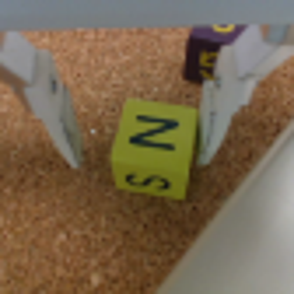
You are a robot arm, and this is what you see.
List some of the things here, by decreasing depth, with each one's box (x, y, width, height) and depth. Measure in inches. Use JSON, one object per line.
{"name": "white plastic object", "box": [158, 122, 136, 172], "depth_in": 8.6}
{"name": "dark purple cube", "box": [182, 24, 63, 60], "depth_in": 7.8}
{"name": "yellow-green letter cube", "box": [112, 98, 84, 102], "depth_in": 6.5}

